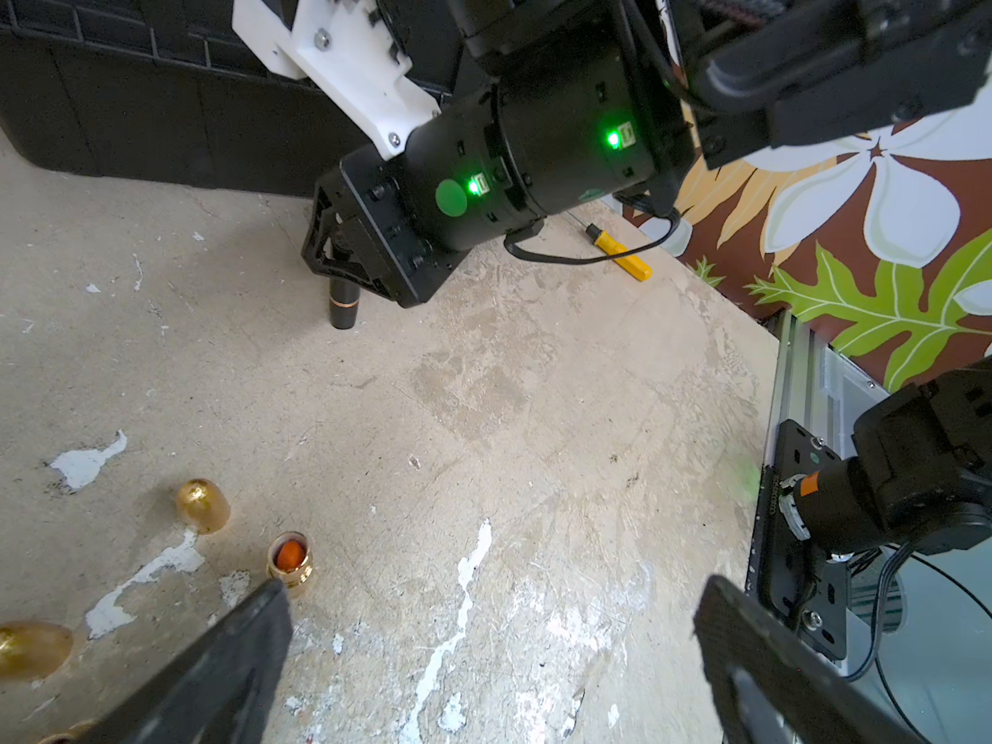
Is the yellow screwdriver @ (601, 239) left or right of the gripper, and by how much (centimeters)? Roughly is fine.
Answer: Right by 12 cm.
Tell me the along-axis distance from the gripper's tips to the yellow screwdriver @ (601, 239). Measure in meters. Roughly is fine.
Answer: Approximately 0.43 m.
